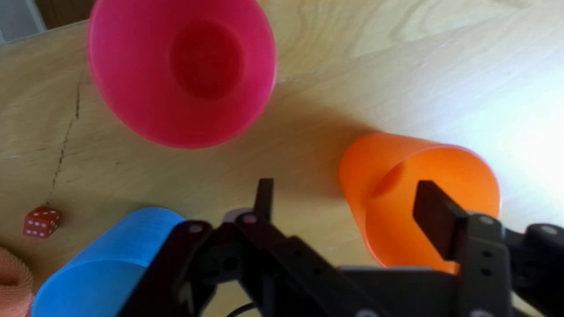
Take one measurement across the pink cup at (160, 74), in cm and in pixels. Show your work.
True span: about 7.4 cm
Edge pixels: (92, 74), (275, 74)
Apparent span = 275 - 92 = 183 px
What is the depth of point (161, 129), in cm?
14.9
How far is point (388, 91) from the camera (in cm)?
23.3
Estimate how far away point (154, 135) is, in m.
0.14
